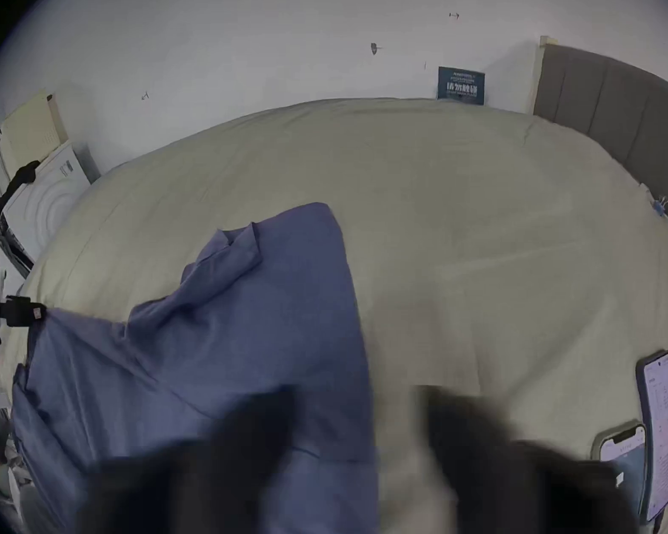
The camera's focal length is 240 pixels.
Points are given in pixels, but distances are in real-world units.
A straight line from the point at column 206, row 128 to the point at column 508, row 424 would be 119 cm long.
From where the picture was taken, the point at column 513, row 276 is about 15 cm away.
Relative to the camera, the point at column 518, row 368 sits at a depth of 11 cm.
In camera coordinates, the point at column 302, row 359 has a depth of 14 cm.
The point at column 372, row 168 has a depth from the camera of 28 cm.
